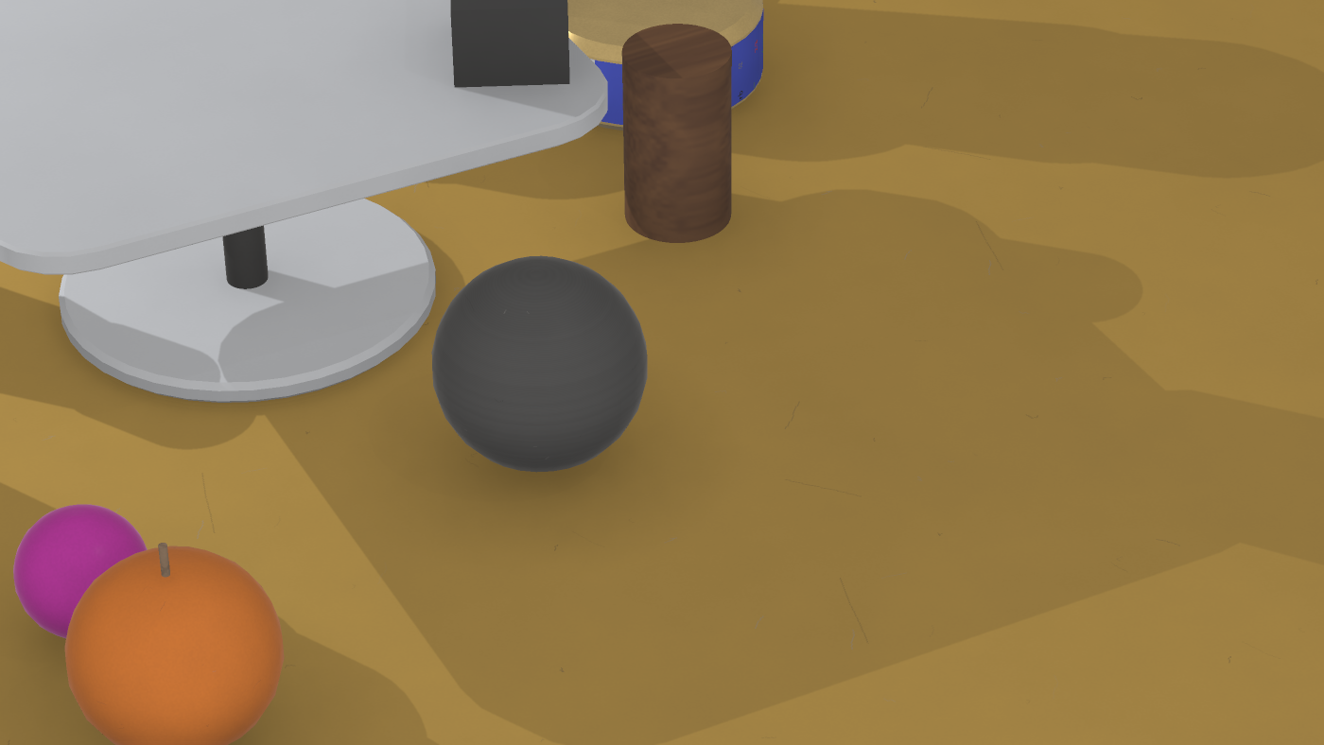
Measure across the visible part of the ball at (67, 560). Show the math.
Actual size ~ 3.8 cm
Opposite edges: (24, 608), (113, 511)
Size in pixels = sqrt((113 - 24)**2 + (608 - 511)**2) = 132 px
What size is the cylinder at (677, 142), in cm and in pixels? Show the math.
Actual size ~ 7.5 cm
Opposite edges: (677, 24), (677, 242)
Size in pixels = 242 - 24 = 218 px
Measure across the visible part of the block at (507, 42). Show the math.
Actual size ~ 3.6 cm
Opposite edges: (452, 44), (567, 40)
Size in pixels = sqrt((567 - 452)**2 + (44 - 40)**2) = 115 px
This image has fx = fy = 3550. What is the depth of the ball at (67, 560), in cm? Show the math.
Distance from the camera = focal length * actual size / size in pixels = 3550 * 3.8 / 132 = 102.2 cm
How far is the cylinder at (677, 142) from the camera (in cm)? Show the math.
Distance from the camera = focal length * actual size / size in pixels = 3550 * 7.5 / 218 = 122.1 cm
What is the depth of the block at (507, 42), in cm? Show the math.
Distance from the camera = focal length * actual size / size in pixels = 3550 * 3.6 / 115 = 111.1 cm
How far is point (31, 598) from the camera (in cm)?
102.7
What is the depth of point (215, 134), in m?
1.099
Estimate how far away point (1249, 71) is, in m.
1.311
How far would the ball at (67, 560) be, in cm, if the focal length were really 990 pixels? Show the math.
Distance from the camera = focal length * actual size / size in pixels = 990 * 3.8 / 132 = 28.5 cm
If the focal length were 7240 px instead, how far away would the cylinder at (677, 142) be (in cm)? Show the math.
Distance from the camera = focal length * actual size / size in pixels = 7240 * 7.5 / 218 = 249.1 cm
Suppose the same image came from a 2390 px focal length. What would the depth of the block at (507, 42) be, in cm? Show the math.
Distance from the camera = focal length * actual size / size in pixels = 2390 * 3.6 / 115 = 74.8 cm
